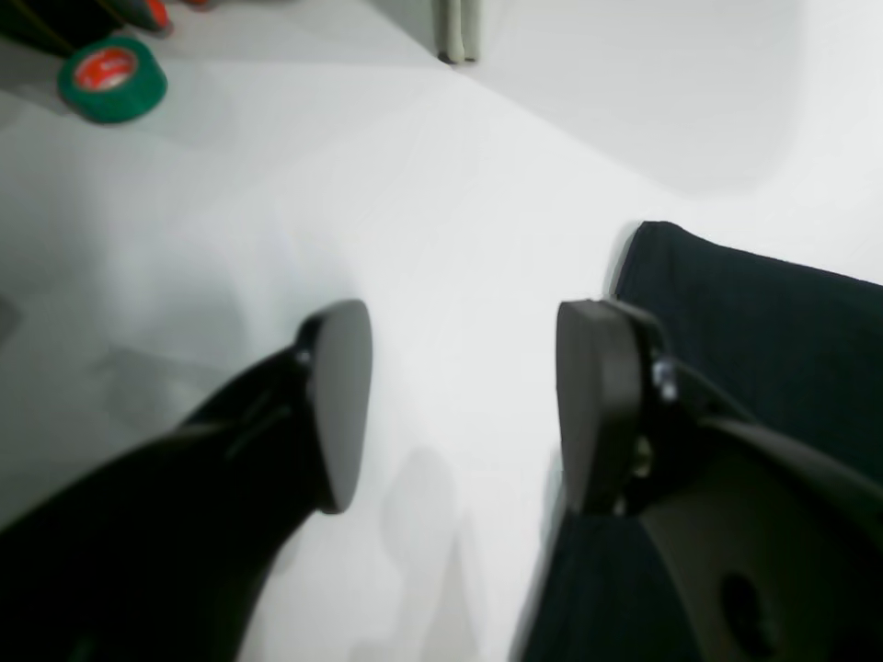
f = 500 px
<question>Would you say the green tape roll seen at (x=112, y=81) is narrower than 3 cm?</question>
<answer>no</answer>
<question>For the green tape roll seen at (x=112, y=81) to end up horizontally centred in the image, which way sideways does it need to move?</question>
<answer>right</answer>
